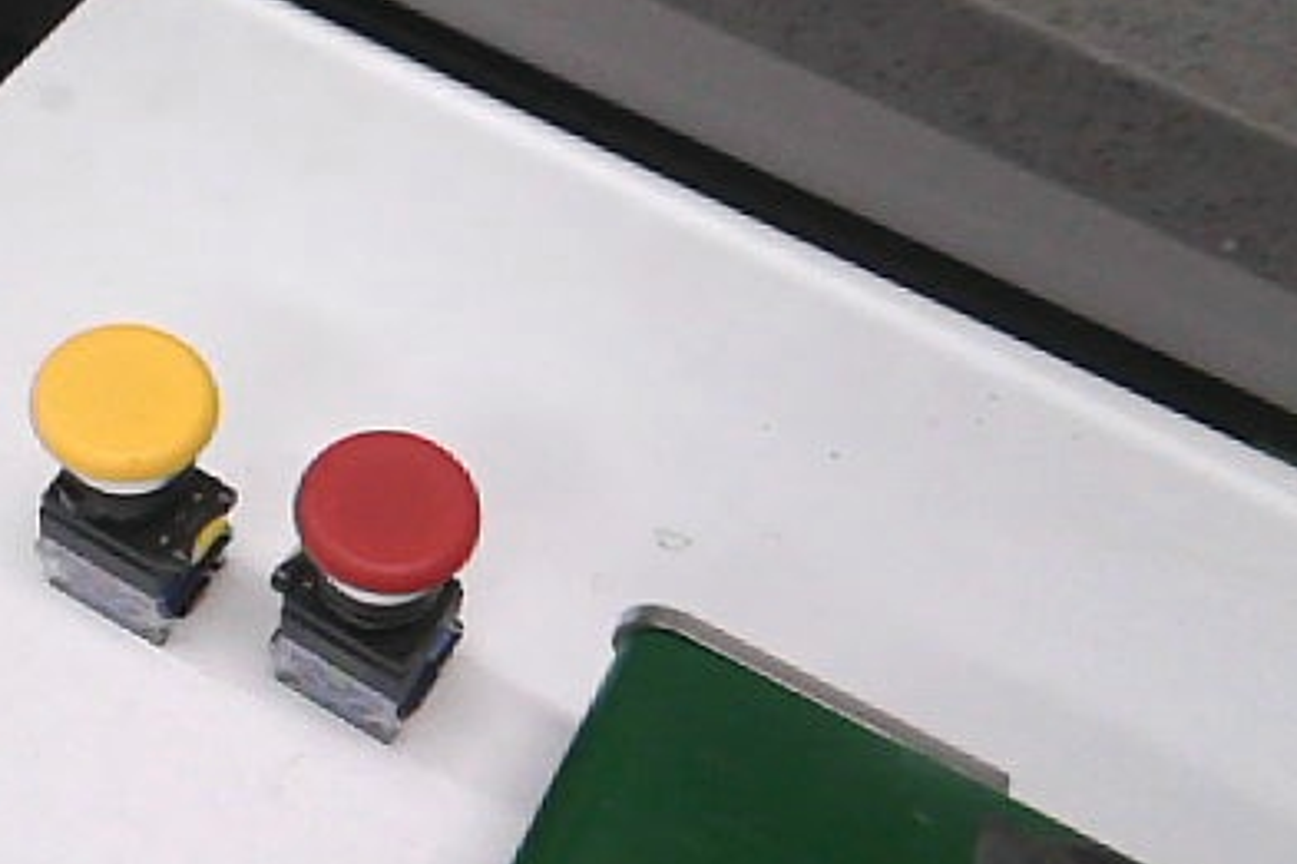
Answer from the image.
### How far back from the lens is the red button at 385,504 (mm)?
The depth is 324 mm.

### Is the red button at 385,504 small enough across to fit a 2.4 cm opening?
nope

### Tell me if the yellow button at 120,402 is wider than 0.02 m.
yep

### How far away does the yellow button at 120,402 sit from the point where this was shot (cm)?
Approximately 32.9 cm.

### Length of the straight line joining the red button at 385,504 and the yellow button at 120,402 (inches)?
It's about 2.3 in.

